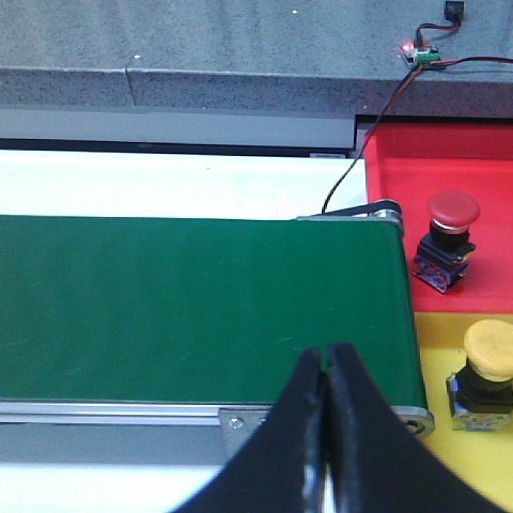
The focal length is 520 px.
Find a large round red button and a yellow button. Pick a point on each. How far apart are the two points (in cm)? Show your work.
Large round red button: at (454, 208), depth ~ 38.1 cm
Yellow button: at (497, 346), depth ~ 29.4 cm
Offset across the image ~ 8.3 cm
Depth offset = 38.1 - 29.4 = 8.7 cm
Straight-line distance = sqrt(offset across the image**2 + depth offset**2) = sqrt(8.3**2 + 8.7**2) = 12.0 cm
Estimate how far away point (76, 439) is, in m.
0.306
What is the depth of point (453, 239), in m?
0.391
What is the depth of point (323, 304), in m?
0.328
